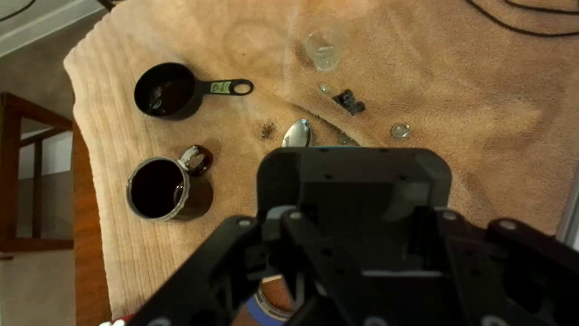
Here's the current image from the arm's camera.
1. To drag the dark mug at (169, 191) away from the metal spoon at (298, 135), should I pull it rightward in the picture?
No
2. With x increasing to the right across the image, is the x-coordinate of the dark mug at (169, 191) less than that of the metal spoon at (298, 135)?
Yes
